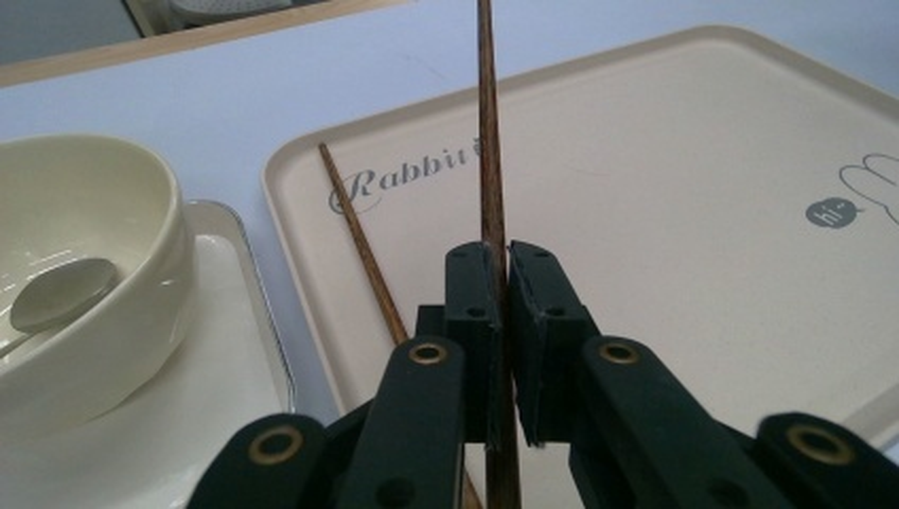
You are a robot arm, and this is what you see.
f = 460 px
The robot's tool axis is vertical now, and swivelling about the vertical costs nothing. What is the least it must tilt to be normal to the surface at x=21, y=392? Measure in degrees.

75 degrees

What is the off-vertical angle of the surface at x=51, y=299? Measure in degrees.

85 degrees

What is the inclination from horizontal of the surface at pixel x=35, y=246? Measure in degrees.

66 degrees

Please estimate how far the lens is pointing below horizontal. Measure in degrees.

50 degrees

